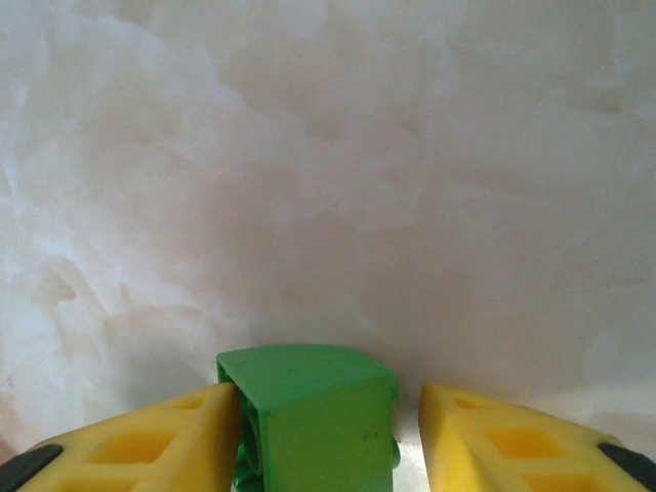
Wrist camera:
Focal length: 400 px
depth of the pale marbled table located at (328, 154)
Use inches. 3.7 inches
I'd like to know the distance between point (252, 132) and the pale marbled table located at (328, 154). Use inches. 0.8 inches
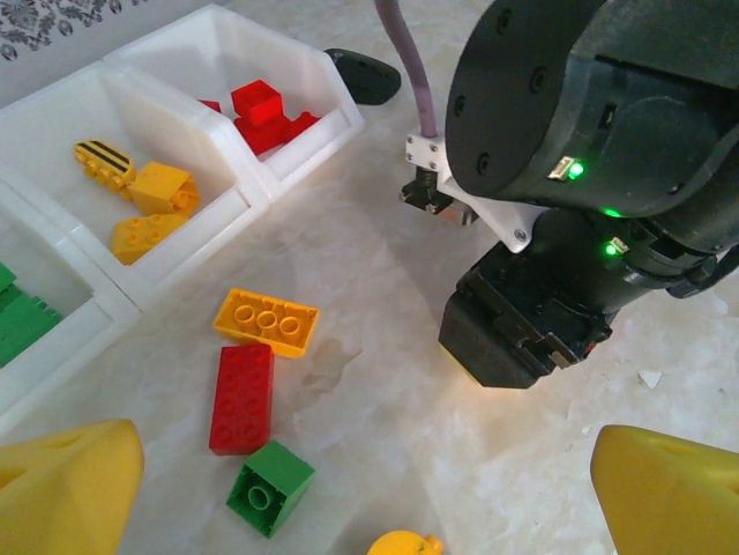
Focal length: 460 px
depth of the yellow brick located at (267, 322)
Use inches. 12.1 inches
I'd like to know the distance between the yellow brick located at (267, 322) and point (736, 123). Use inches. 10.2 inches
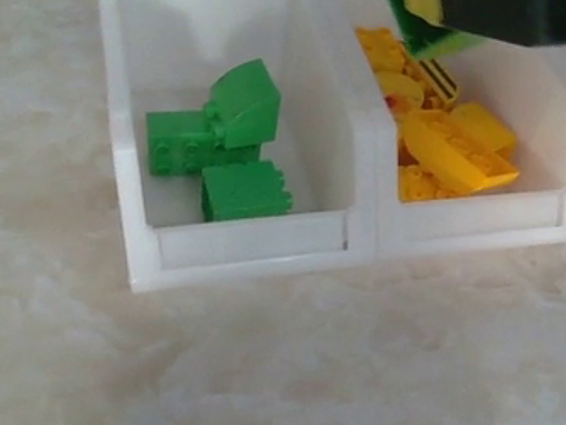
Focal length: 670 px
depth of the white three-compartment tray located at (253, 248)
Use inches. 12.5 inches
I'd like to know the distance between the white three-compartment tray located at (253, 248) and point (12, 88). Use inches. 8.4 inches
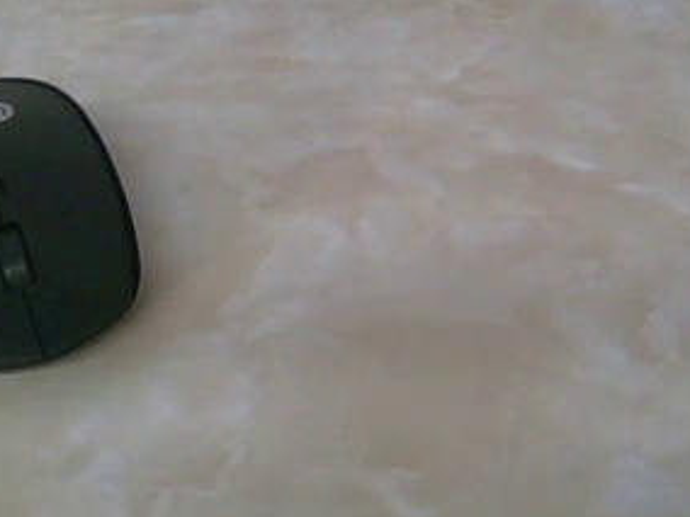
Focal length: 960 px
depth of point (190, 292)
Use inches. 9.6 inches
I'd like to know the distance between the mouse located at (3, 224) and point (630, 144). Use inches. 6.8 inches
